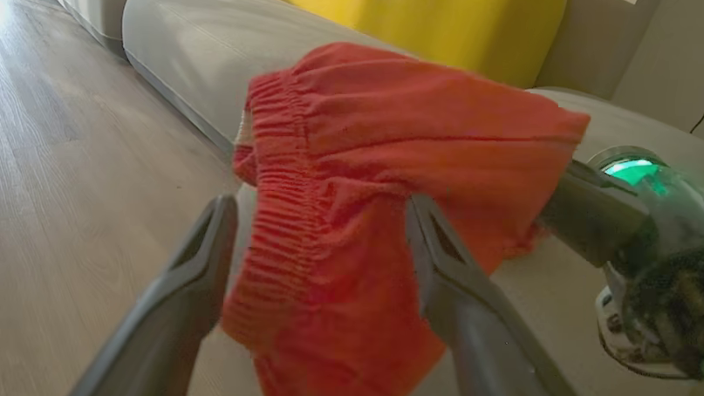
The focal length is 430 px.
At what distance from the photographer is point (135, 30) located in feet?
4.412

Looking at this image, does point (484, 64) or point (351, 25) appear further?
point (351, 25)

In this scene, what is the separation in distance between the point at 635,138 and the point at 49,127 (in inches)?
58.15

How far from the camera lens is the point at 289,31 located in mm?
1105

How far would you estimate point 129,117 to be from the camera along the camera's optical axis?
1.279m

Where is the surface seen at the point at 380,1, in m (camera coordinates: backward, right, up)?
(-1.303, 0.090, 0.621)

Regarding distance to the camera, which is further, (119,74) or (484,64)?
(119,74)

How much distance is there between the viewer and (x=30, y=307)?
2.310 ft

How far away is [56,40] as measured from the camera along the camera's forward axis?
5.551 feet

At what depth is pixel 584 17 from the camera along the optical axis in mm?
1223

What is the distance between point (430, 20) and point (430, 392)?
105.6 cm

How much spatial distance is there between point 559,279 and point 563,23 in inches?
43.07

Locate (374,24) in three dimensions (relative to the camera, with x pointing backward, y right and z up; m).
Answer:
(-1.330, 0.072, 0.556)

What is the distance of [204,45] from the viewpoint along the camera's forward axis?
106.2cm

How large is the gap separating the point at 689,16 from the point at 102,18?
6.502 ft

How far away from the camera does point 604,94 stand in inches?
52.73

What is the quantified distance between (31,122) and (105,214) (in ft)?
1.693

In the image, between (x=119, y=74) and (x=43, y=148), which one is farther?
(x=119, y=74)

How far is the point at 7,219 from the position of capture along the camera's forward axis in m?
0.852

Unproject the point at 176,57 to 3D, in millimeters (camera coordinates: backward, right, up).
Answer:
(-1161, -499, 400)

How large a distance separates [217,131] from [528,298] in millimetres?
878
